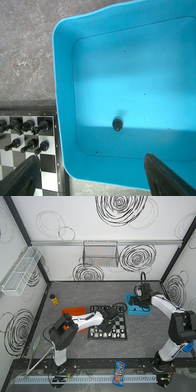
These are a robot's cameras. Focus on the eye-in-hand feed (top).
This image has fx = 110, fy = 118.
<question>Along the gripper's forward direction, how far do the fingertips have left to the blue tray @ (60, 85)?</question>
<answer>0.074 m</answer>
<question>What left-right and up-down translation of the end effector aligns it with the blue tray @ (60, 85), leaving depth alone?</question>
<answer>0.039 m left, 0.036 m up</answer>
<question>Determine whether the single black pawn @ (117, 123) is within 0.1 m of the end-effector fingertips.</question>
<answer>Yes</answer>
